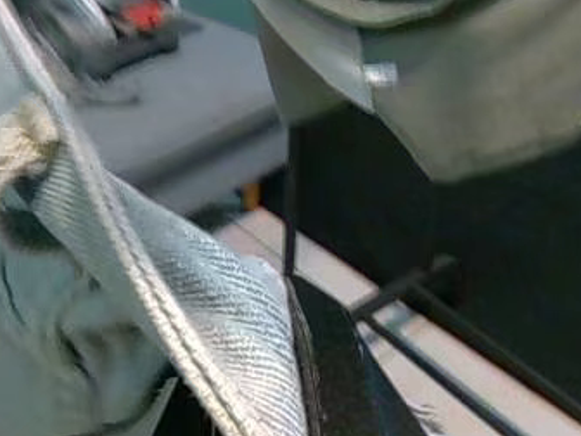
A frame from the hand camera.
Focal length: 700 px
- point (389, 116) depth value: 63.3 centimeters
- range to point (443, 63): 60.0 centimeters
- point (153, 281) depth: 7.8 centimeters
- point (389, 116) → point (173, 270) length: 56.8 centimeters
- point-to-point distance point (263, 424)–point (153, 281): 2.1 centimeters
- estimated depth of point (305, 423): 7.2 centimeters
